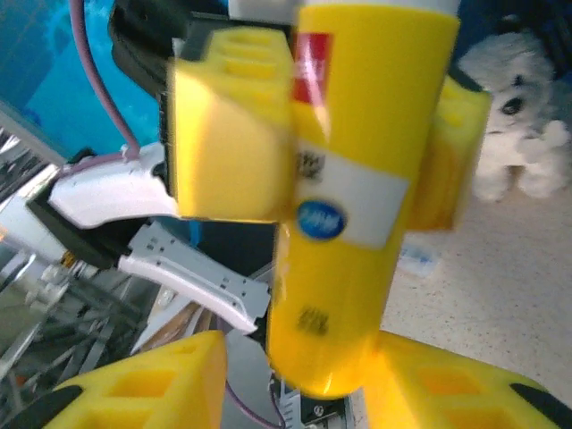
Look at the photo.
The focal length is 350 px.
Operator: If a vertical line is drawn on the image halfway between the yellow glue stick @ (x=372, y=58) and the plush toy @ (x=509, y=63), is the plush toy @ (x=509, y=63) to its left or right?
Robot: Right.
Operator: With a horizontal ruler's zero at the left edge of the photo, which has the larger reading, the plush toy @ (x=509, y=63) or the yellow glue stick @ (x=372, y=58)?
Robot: The plush toy.
